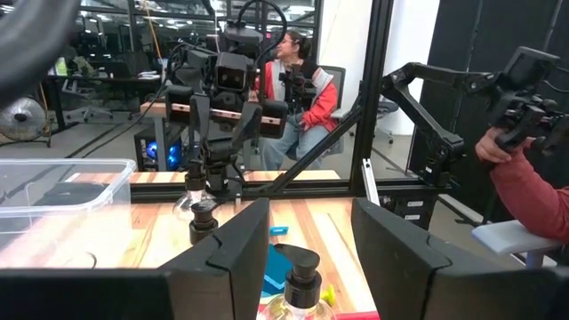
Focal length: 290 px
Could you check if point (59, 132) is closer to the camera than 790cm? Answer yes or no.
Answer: yes
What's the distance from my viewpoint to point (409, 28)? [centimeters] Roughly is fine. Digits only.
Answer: 352
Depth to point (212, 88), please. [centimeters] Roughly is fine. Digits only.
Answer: 46
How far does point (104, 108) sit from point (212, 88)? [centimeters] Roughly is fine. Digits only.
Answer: 467
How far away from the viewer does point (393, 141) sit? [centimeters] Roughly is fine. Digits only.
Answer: 392
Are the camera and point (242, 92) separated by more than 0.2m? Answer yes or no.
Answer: yes
